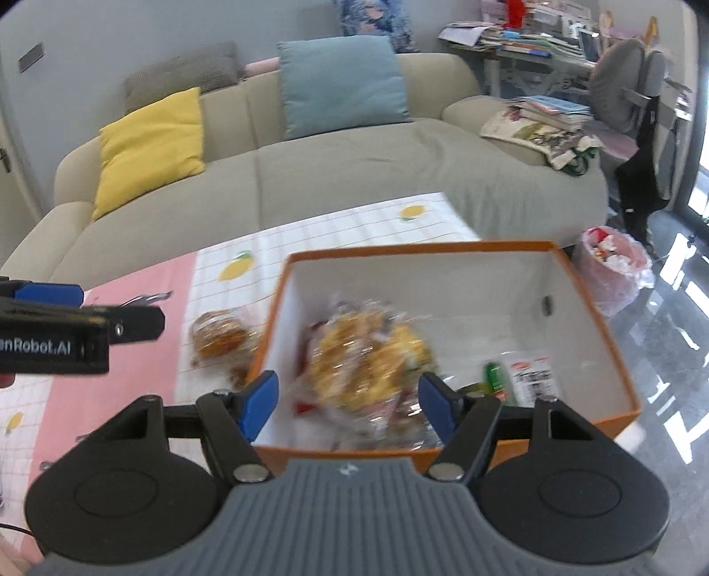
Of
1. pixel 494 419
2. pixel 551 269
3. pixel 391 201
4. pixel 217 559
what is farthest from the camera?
pixel 391 201

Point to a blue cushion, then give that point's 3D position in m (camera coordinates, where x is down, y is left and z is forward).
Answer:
(346, 84), at (-0.751, 0.015, 0.986)

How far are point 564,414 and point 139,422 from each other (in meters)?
0.113

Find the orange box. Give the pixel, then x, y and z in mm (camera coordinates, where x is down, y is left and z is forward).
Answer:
(590, 306), at (6, -223, 251)

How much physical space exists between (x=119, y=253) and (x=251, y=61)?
1012 millimetres

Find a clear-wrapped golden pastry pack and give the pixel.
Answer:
(370, 359)

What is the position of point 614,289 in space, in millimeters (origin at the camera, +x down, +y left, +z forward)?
(-28, -696, 671)

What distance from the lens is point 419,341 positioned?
27.7cm

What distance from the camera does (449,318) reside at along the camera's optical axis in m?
0.393

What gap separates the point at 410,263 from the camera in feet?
1.115

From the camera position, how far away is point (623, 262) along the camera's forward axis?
2.245ft

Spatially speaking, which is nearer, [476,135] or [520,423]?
[520,423]

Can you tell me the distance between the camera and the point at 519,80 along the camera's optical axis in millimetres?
1139

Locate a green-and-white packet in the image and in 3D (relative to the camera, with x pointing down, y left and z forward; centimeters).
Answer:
(519,377), at (8.5, -18.6, 32.5)

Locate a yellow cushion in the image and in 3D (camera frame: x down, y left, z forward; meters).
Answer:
(151, 142), at (-0.540, 0.683, 0.895)

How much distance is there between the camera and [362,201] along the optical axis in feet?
2.210

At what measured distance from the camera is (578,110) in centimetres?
71.8

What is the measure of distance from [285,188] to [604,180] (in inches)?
37.95

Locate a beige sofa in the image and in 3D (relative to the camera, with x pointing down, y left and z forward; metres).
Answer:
(355, 177), at (-0.280, -0.011, 0.729)

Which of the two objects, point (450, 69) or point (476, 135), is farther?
point (450, 69)

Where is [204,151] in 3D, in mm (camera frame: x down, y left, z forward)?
(-554, 548, 1068)

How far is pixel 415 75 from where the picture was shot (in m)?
1.111

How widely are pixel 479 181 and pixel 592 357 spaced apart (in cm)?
59.5
